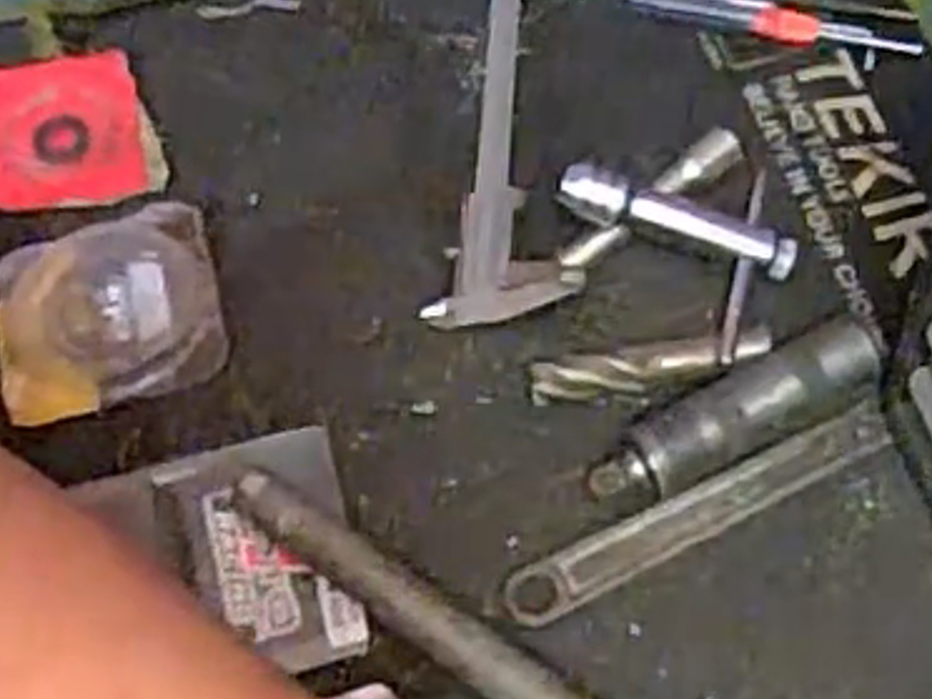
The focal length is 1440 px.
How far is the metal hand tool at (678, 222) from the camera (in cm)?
65.0
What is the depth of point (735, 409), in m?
0.588
